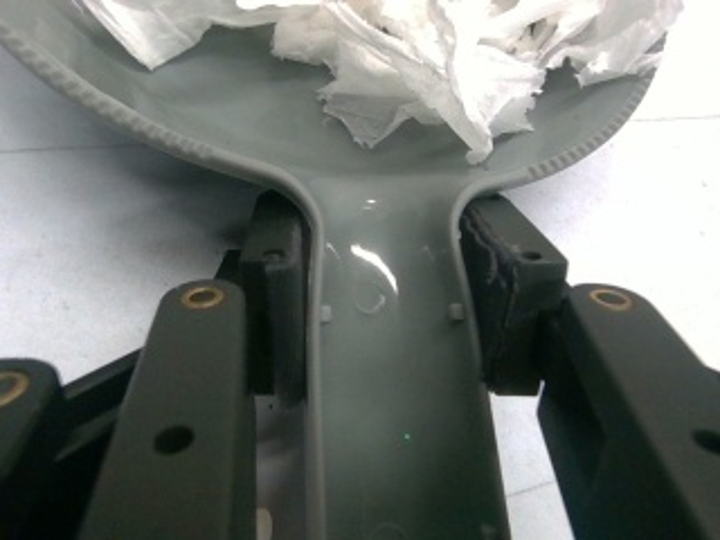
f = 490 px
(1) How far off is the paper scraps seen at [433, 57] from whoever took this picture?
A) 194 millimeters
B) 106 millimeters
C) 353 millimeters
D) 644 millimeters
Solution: B)
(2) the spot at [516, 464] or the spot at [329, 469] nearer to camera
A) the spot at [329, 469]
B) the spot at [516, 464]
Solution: A)
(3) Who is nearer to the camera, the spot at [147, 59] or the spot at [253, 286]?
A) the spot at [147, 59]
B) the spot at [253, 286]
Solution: B)
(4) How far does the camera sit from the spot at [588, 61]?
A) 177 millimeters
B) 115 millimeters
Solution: B)
